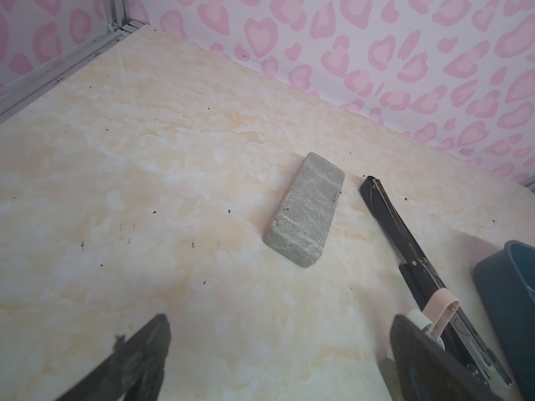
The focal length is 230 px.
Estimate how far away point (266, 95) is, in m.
0.469
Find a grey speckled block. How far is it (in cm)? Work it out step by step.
Position in the image: (296, 234)
Edge pixels: (283, 196), (331, 222)
Size in the image = sqrt((331 - 283)^2 + (222 - 196)^2) = 55 px
Real size ≈ 6.6 cm
Depth = focal length * real size / size in the image = 230 * 6.6 / 55 = 27.6 cm
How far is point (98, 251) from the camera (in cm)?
20.9
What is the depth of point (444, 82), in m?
0.536
